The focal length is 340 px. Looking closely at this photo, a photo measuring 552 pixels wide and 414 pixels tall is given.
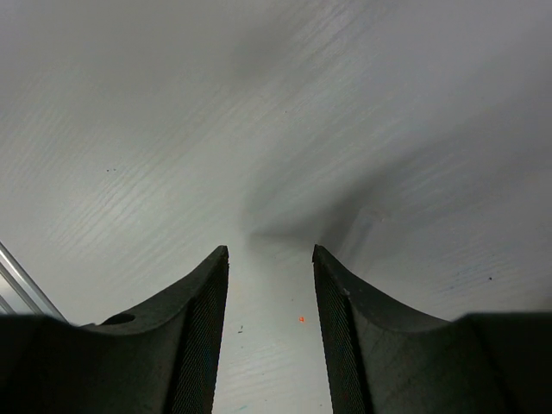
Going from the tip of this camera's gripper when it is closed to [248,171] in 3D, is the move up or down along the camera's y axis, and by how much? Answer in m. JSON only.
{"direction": "up", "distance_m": 0.037}

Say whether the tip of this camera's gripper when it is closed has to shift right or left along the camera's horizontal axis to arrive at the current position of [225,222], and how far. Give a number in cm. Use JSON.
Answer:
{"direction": "left", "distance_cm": 2.2}

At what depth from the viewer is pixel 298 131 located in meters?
0.136

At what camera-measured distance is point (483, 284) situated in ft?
0.438

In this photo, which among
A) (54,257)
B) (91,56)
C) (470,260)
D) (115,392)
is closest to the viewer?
(115,392)

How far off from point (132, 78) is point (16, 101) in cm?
8.0

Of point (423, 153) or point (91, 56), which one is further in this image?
point (91, 56)

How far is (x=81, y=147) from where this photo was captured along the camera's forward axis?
178 mm

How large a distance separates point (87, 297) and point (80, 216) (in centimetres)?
6.2

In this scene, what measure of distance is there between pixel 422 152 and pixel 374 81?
0.102ft

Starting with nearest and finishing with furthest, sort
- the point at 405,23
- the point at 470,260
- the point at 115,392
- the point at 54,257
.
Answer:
the point at 115,392, the point at 405,23, the point at 470,260, the point at 54,257

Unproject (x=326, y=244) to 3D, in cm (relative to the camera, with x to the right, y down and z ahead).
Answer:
(2.3, 1.6, 15.0)

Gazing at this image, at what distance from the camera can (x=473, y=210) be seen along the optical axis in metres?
0.125

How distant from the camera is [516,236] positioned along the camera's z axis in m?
0.123

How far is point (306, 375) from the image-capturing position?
0.182 metres

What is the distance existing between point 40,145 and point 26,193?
0.039 m

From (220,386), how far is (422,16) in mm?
218

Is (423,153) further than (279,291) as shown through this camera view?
No

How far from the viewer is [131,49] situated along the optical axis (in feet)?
0.485

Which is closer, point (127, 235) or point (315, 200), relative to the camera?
point (315, 200)

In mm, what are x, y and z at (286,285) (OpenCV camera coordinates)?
(6, 38, 165)

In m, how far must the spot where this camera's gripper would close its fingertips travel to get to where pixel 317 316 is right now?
0.044

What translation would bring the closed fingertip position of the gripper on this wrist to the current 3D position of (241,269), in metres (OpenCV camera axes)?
(-0.015, 0.010, 0.022)

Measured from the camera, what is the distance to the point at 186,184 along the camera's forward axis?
0.163 m

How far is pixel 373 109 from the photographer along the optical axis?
124mm

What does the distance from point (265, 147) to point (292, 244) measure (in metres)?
0.046

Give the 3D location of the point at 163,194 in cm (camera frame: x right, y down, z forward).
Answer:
(-5.6, -0.7, 17.0)
